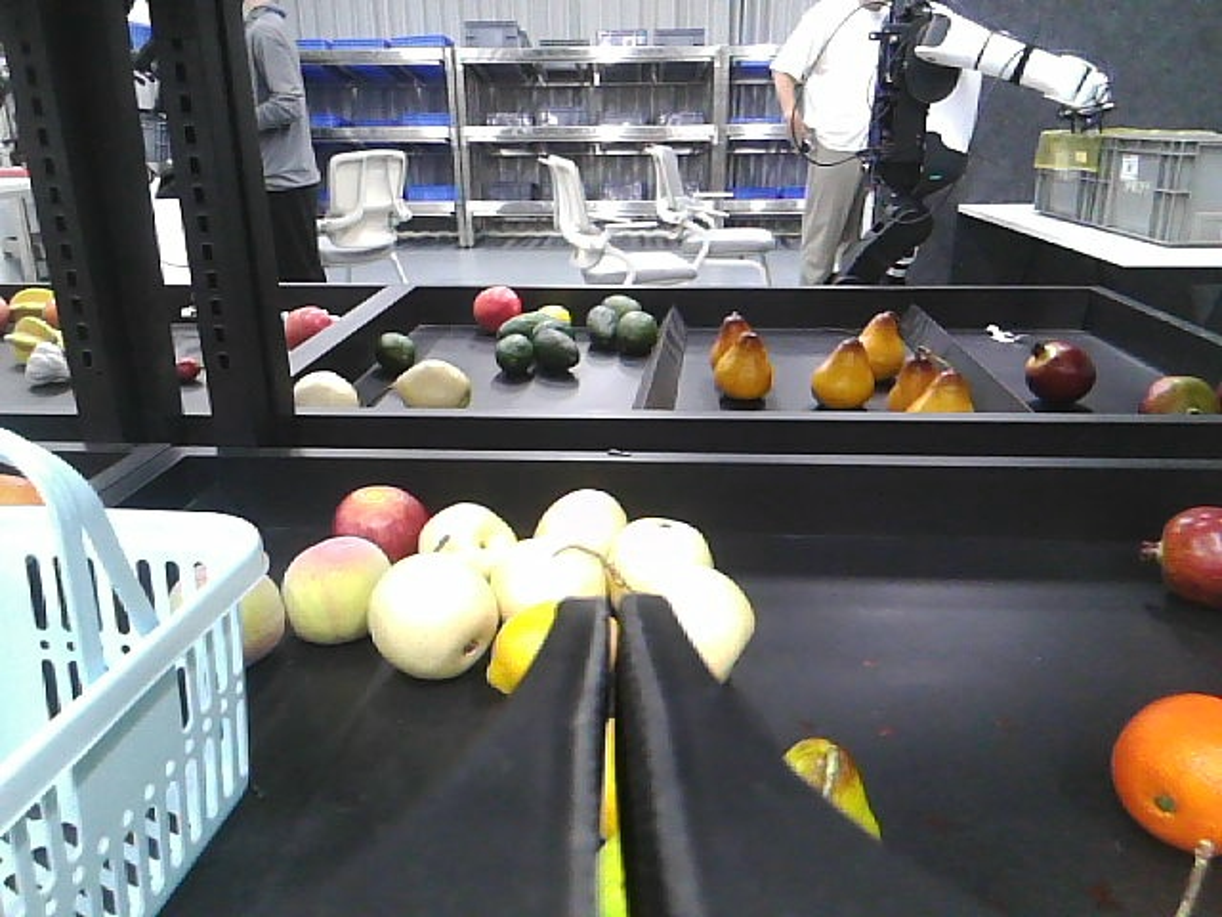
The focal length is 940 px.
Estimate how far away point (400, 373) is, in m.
1.356
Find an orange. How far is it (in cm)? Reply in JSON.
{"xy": [1169, 749], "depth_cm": 47.6}
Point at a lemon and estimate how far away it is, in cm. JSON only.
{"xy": [520, 639], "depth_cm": 58.8}
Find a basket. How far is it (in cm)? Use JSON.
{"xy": [125, 759], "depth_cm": 40.3}
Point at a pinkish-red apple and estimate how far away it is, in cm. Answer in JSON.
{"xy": [499, 304], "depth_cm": 156.1}
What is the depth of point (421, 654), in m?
0.617
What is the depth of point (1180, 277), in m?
1.942
